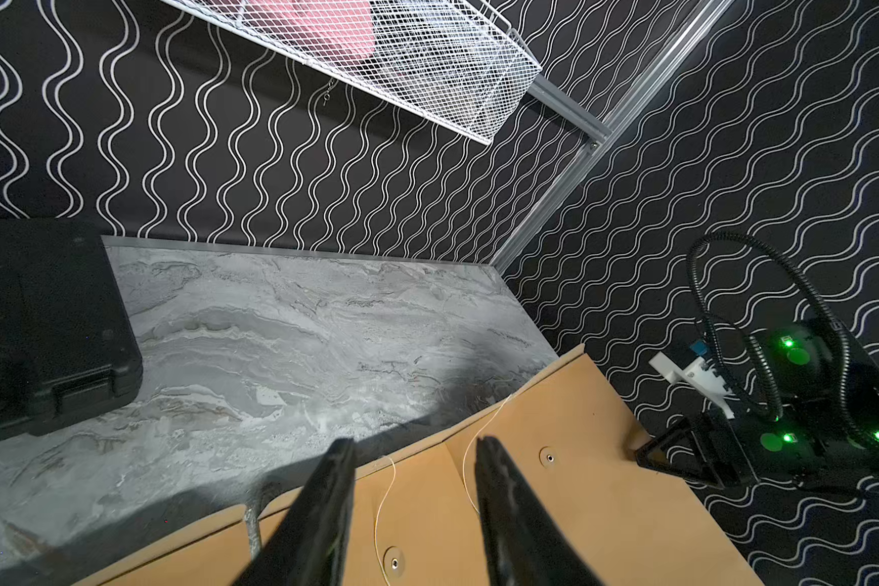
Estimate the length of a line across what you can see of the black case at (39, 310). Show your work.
True span ≈ 18.4 cm
Endpoints: (38, 219), (42, 434)
Span in the image = √((42 - 38)² + (434 - 219)²) = 215 px
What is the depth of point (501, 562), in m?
0.08
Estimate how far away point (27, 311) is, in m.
0.27
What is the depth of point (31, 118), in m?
0.34
